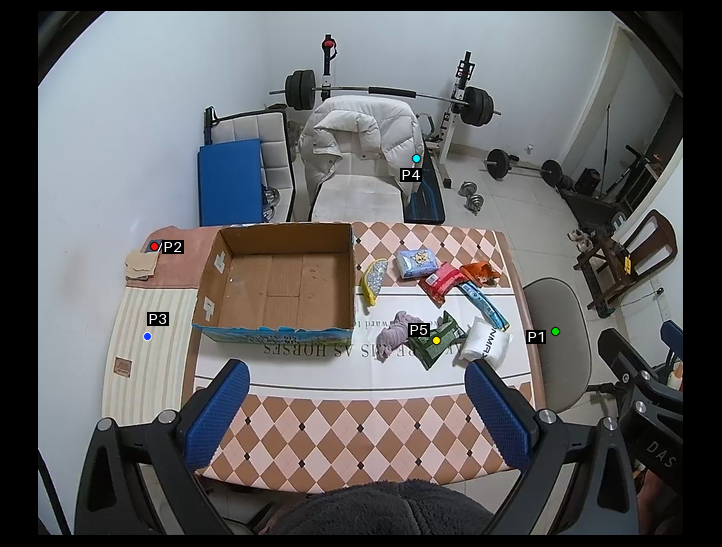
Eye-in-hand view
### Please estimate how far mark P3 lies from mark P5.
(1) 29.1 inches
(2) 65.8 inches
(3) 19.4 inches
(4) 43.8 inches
(1) 29.1 inches

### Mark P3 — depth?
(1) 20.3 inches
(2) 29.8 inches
(1) 20.3 inches

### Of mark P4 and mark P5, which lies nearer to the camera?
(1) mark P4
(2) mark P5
(2) mark P5

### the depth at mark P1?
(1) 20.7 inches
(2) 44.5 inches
(1) 20.7 inches

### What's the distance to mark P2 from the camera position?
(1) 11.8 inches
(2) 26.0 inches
(2) 26.0 inches

